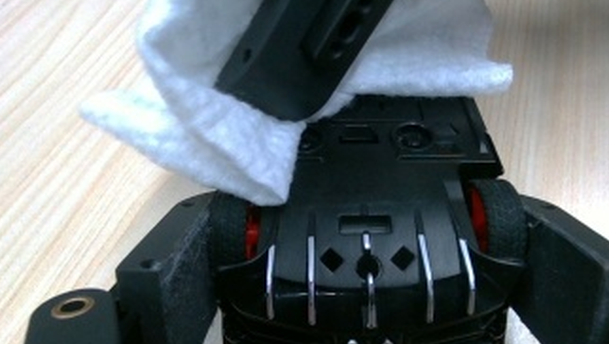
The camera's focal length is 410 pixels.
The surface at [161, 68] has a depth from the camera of 70 millimeters.
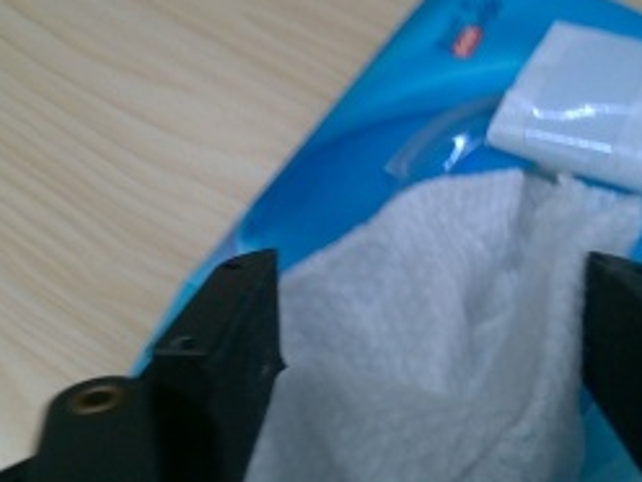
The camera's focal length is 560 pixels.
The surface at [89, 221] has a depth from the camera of 202 millimeters.
